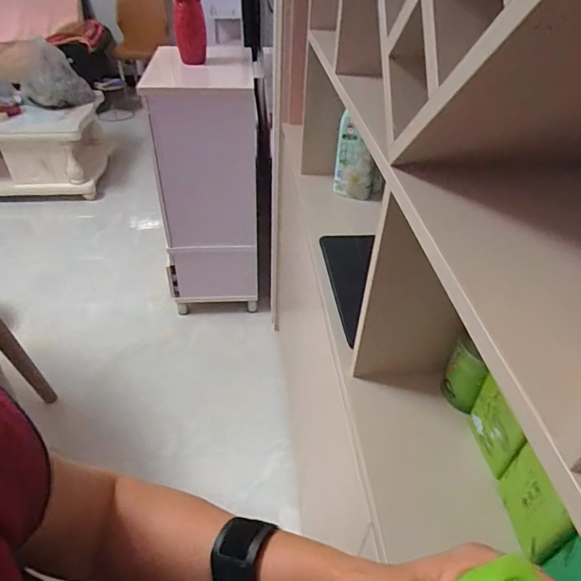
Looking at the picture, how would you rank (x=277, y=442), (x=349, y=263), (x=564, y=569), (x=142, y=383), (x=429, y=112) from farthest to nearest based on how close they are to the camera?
1. (x=142, y=383)
2. (x=277, y=442)
3. (x=349, y=263)
4. (x=564, y=569)
5. (x=429, y=112)

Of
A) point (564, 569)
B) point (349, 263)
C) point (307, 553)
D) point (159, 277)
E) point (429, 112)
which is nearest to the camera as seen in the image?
point (307, 553)

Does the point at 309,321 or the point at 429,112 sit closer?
the point at 429,112

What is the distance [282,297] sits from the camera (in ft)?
6.623

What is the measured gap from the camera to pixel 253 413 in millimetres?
1763

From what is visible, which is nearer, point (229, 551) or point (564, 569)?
point (229, 551)

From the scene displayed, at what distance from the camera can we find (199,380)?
1.855 m

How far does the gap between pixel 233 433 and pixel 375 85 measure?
139.3 cm

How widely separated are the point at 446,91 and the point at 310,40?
681 mm

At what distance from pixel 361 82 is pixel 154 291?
1630 mm

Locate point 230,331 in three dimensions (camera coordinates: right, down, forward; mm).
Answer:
(-260, 178, 1972)

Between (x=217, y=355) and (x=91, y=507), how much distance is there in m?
1.596

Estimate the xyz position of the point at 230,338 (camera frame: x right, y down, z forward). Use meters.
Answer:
(-0.258, 0.205, 1.953)

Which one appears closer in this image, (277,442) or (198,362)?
(277,442)

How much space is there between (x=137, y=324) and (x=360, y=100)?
159.4cm

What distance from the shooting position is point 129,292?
2158mm

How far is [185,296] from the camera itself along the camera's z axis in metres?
1.969

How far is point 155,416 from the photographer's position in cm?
178.5

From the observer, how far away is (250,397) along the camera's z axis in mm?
1797

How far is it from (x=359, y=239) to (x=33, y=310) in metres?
1.794

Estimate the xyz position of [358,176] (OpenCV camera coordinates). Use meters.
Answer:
(0.149, -0.250, 0.995)

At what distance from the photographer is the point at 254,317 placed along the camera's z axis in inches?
79.13

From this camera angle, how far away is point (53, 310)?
2.100 m
